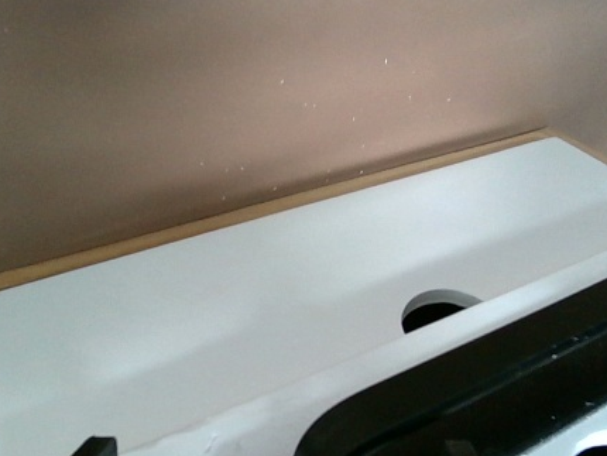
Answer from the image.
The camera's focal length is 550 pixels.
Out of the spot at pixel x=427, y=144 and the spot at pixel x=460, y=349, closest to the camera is the spot at pixel x=460, y=349.
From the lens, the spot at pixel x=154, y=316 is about 9.2in away.
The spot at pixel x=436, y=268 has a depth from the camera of 10.3in.
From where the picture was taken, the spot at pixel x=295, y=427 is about 6.4in away.
